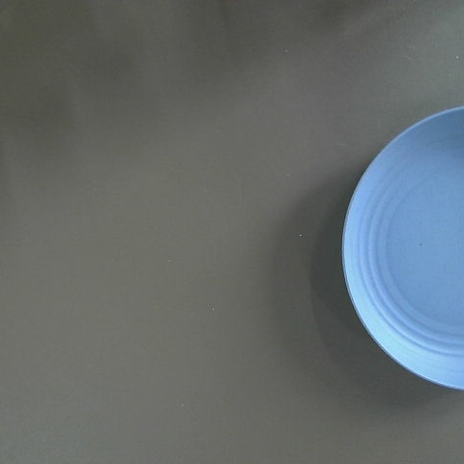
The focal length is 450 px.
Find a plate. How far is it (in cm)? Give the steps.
Location: (439, 251)
Edge pixels: (429, 116), (429, 380)
Size in the image = 380 − 116 = 264 px
Actual size ≈ 21.0 cm
Depth = focal length × actual size / size in the image = 450 × 21.0 / 264 = 35.8 cm
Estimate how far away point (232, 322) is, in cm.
37.8
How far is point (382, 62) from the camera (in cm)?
37.8
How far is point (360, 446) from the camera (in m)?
0.38
